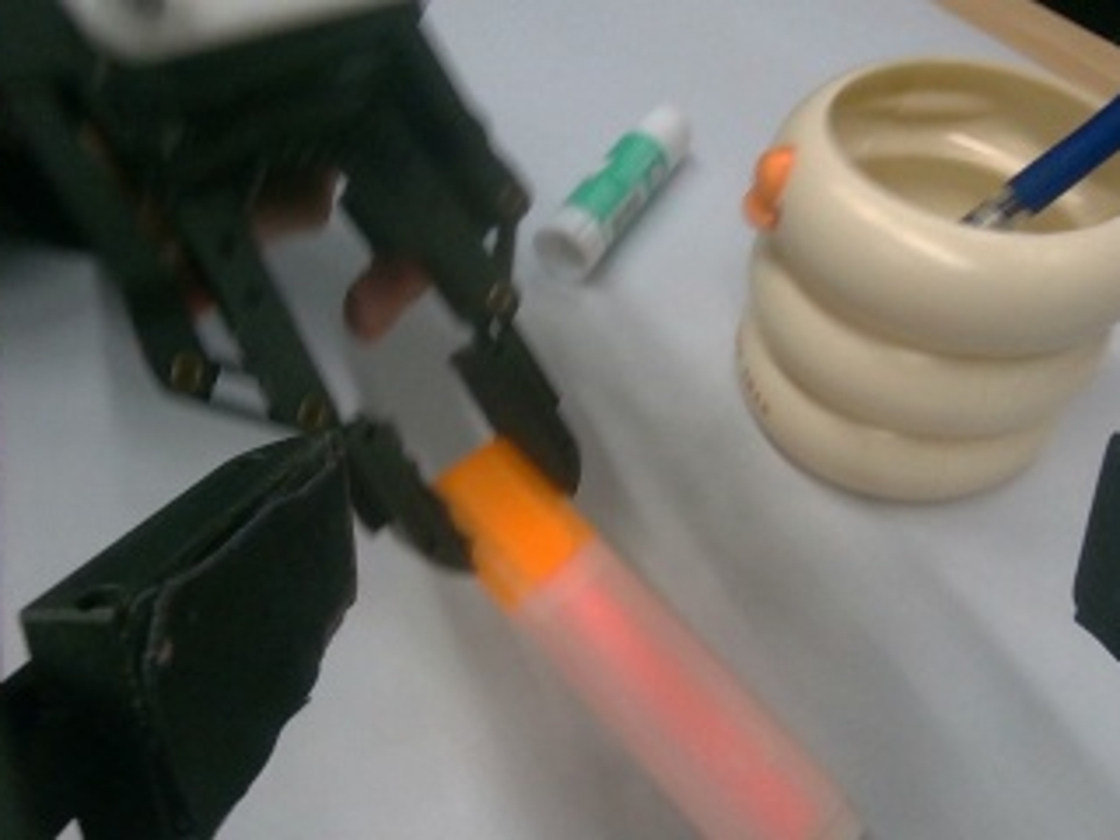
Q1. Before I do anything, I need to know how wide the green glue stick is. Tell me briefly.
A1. Best guess: 0.9 inches.

